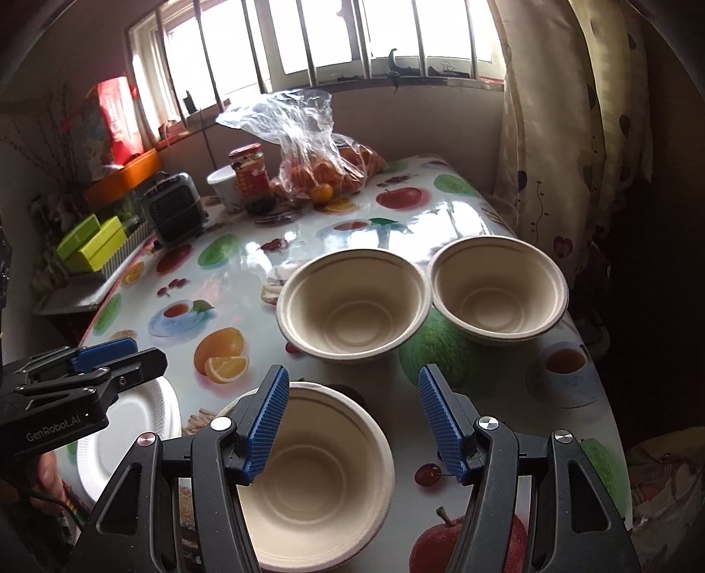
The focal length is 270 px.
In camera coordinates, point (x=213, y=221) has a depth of 52.2 centimetres.
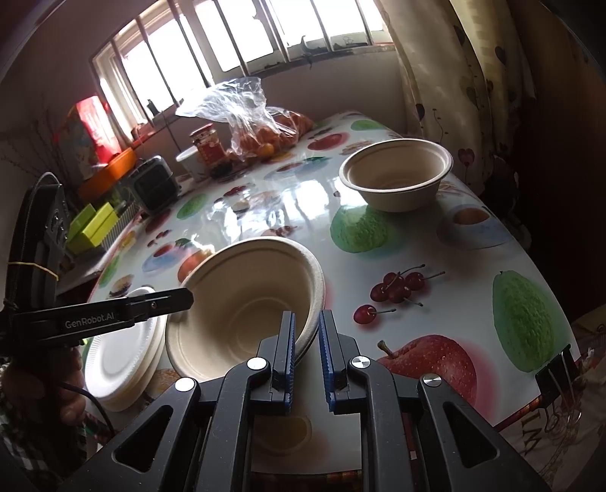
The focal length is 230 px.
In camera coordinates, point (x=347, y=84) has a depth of 57.6 centimetres.
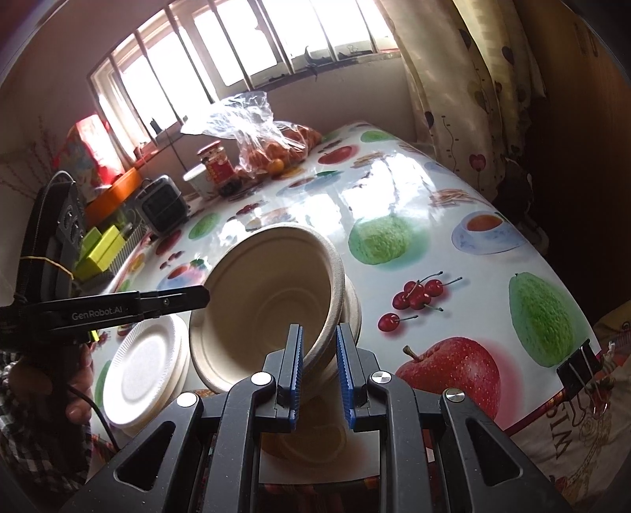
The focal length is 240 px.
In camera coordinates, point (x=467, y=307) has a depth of 17.0 centimetres.
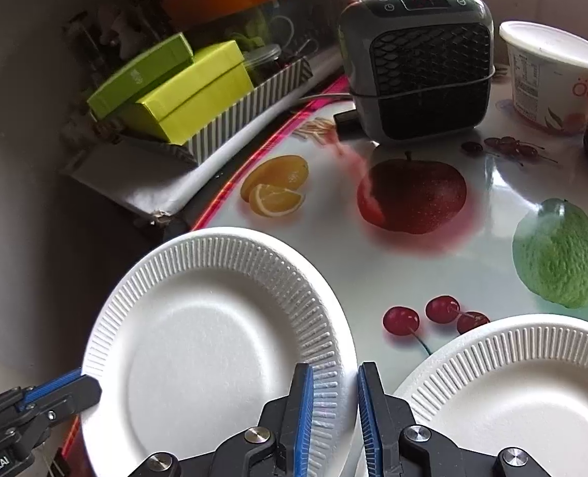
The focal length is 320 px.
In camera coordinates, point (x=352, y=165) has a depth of 26.5 centimetres.
